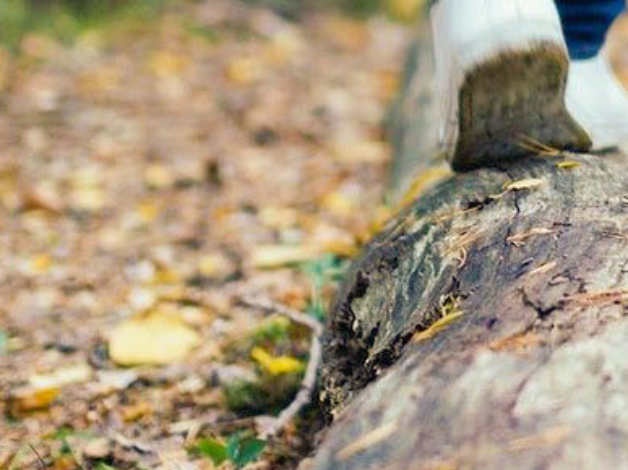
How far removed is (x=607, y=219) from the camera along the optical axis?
179 cm

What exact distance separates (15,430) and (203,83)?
183cm

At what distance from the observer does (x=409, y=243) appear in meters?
1.98

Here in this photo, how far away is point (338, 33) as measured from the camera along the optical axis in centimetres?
448

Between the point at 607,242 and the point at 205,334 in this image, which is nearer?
the point at 607,242

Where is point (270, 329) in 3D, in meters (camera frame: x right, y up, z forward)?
(-0.05, -0.13, 2.36)

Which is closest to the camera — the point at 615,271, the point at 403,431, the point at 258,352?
the point at 403,431

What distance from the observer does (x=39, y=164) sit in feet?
11.2

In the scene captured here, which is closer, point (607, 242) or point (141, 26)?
point (607, 242)

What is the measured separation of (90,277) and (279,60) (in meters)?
1.48

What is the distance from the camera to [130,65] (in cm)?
402

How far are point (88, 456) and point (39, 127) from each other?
1.59m

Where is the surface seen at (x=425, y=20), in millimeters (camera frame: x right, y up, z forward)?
(246, 464, 3754)

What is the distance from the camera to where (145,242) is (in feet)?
9.76

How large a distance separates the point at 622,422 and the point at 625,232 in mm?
466

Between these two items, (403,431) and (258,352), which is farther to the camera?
(258,352)

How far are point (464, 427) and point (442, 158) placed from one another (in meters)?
0.96

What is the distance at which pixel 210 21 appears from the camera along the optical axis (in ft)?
14.6

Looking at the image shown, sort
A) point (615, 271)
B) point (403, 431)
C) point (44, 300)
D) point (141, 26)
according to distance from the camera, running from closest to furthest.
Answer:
1. point (403, 431)
2. point (615, 271)
3. point (44, 300)
4. point (141, 26)

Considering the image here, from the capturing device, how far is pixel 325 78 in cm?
406

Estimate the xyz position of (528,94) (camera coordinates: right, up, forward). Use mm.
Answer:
(250, 163, 2002)

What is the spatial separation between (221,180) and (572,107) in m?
1.20

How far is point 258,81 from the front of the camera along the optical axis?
13.1 feet
